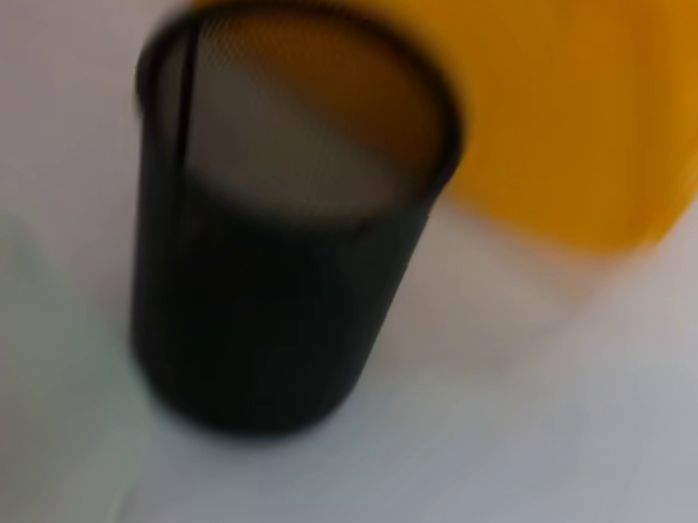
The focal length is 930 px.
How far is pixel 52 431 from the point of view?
0.265 m

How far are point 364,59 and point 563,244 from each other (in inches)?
4.81

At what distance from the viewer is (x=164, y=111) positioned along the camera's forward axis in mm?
239

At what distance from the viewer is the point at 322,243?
8.83 inches

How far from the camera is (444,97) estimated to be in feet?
0.833

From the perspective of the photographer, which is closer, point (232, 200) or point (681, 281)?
point (232, 200)

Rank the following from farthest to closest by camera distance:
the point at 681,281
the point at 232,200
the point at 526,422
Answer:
the point at 681,281
the point at 526,422
the point at 232,200

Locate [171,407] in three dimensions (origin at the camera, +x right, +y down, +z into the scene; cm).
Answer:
(-5.4, 4.5, 28.1)

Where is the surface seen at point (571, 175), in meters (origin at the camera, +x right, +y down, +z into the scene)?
(0.078, -0.030, 0.338)

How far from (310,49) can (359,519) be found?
0.448ft

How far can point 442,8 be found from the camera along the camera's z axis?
327 millimetres

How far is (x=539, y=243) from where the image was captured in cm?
34.9

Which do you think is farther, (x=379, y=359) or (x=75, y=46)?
(x=75, y=46)

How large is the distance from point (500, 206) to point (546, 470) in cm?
10.2

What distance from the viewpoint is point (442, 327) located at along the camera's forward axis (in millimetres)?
319

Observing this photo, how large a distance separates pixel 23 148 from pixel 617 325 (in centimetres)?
21.7

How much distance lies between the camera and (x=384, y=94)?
0.270m

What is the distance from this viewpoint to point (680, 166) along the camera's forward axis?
0.993ft

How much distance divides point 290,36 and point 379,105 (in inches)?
1.26

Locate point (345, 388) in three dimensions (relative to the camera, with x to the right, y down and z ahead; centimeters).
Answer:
(-0.1, 4.0, 29.1)

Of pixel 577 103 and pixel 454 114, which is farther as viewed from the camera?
pixel 577 103

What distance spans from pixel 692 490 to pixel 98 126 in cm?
23.5

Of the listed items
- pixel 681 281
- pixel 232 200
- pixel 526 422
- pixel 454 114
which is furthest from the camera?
pixel 681 281
